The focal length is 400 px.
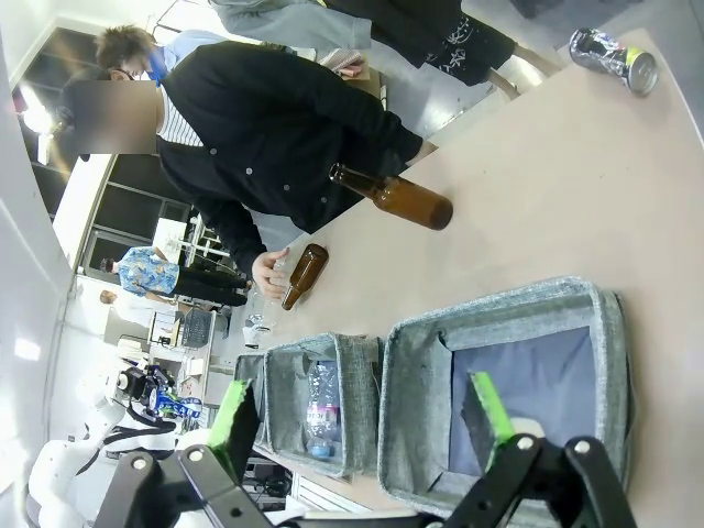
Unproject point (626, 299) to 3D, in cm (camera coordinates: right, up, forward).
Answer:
(26.7, -2.7, 32.0)

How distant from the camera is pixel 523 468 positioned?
86mm

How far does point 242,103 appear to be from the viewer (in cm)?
80.7

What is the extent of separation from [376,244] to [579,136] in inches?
16.84

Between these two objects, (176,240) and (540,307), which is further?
(176,240)

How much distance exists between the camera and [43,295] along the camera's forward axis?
386.9 cm

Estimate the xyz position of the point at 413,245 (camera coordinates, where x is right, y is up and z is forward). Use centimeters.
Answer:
(10.0, 4.3, 64.6)

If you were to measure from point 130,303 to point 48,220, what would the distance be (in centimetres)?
148.4

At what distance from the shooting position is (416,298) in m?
0.608

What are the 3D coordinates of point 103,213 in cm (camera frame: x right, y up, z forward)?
(-409.2, 95.4, 558.1)

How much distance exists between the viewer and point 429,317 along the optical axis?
44.5cm

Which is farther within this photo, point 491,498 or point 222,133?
point 222,133

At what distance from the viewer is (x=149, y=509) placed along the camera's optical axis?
7.9 cm

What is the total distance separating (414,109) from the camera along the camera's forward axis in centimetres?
217.1

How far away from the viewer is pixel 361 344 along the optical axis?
1.944ft

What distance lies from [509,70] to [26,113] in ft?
15.532

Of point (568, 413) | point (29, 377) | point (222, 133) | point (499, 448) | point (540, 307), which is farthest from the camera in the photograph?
point (29, 377)

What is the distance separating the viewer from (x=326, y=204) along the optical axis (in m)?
0.997

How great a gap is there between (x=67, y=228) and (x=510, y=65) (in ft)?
20.181

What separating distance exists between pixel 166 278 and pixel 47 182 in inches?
98.61

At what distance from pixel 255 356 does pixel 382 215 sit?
59.5cm

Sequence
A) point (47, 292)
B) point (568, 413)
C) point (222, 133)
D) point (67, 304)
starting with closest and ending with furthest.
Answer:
point (568, 413) → point (222, 133) → point (47, 292) → point (67, 304)

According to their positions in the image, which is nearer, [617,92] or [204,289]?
[617,92]
